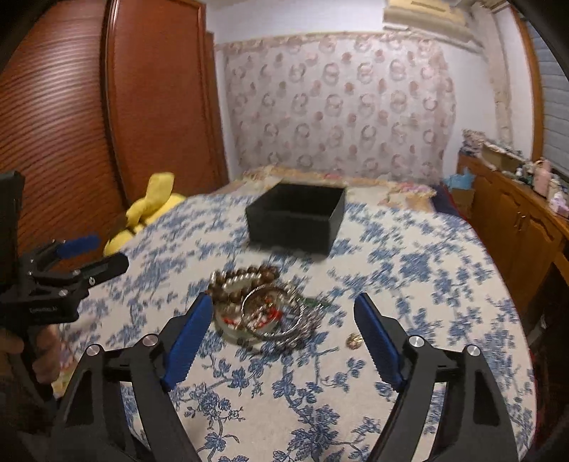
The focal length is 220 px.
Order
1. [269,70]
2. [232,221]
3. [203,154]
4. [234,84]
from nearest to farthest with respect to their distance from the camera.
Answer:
[232,221] → [203,154] → [269,70] → [234,84]

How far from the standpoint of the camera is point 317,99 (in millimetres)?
1770

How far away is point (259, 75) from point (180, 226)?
2.126m

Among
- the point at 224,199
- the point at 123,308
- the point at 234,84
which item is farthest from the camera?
the point at 234,84

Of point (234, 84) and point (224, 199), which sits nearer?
point (224, 199)

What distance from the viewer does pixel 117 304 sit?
0.240 m

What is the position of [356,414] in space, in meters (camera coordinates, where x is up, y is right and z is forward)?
(-0.139, 0.058, 0.126)

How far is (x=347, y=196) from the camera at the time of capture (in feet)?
3.887

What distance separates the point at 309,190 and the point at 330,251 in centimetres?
13.6

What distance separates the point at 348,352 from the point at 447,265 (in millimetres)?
206

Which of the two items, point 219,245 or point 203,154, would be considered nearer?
point 219,245

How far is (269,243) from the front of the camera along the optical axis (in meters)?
0.335

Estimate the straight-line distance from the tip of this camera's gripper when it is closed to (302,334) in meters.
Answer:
0.078

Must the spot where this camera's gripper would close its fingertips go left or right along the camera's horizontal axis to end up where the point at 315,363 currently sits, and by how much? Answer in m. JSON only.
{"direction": "right", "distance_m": 0.027}

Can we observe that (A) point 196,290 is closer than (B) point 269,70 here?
Yes

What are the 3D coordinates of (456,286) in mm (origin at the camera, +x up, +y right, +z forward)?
(-61, 229, 217)

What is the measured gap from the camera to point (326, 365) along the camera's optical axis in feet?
0.556

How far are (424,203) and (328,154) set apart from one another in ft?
4.098

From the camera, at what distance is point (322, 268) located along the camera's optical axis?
0.921 feet

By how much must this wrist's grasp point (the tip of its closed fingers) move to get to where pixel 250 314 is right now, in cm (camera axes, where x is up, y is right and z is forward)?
(-4.1, -3.5, 8.9)

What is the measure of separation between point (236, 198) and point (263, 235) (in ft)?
0.719

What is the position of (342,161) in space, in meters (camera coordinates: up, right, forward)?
(0.780, 0.587, 2.036)

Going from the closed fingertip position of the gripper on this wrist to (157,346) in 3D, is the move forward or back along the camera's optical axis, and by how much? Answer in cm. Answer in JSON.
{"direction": "back", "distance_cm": 6.5}

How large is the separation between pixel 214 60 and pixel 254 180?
1640 millimetres

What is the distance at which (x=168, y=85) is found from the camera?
0.832 m

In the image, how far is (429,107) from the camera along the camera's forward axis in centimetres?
140.6

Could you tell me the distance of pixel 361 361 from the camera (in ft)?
0.550
